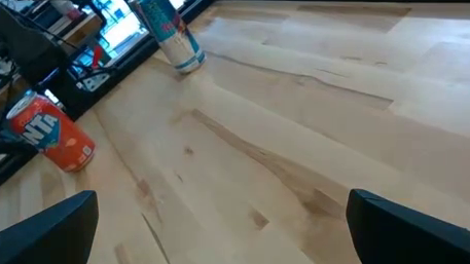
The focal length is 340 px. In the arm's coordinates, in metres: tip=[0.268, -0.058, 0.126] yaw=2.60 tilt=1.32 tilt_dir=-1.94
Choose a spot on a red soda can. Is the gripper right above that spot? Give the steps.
Red soda can: at (50, 132)
Going straight down, the gripper lands: below the image
Error right in the image ≈ -0.284 m
Error up in the image ≈ 0.319 m
Image right, in the arm's axes = (cos(yaw), sin(yaw)) = (cos(2.60), sin(2.60)) = (-0.857, 0.516)
Image up, in the arm's axes = (-sin(yaw), cos(yaw)) = (-0.516, -0.857)
Move = error right * image right + error up * image up = -0.284 * (-0.857, 0.516) + 0.319 * (-0.516, -0.857) = (0.079, -0.420) m
Target = tip + move = (0.268, -0.058) + (0.079, -0.420) = (0.347, -0.478) m
Length of the move = sqrt(0.079^2 + (-0.420)^2) = 0.427 m
Lined up (within 0.02 m)? 0.427 >= 0.02, so no
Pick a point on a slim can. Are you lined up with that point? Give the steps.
Slim can: at (168, 25)
Going straight down, the gripper lands: below the image
Error right in the image ≈ -0.085 m
Error up in the image ≈ 0.437 m
Image right, in the arm's axes = (cos(yaw), sin(yaw)) = (cos(2.60), sin(2.60)) = (-0.857, 0.516)
Image up, in the arm's axes = (-sin(yaw), cos(yaw)) = (-0.516, -0.857)
Move = error right * image right + error up * image up = -0.085 * (-0.857, 0.516) + 0.437 * (-0.516, -0.857) = (-0.153, -0.418) m
Target = tip + move = (0.268, -0.058) + (-0.153, -0.418) = (0.115, -0.476) m
Length of the move = sqrt((-0.153)^2 + (-0.418)^2) = 0.445 m
Lined up (within 0.02 m)? 0.445 >= 0.02, so no
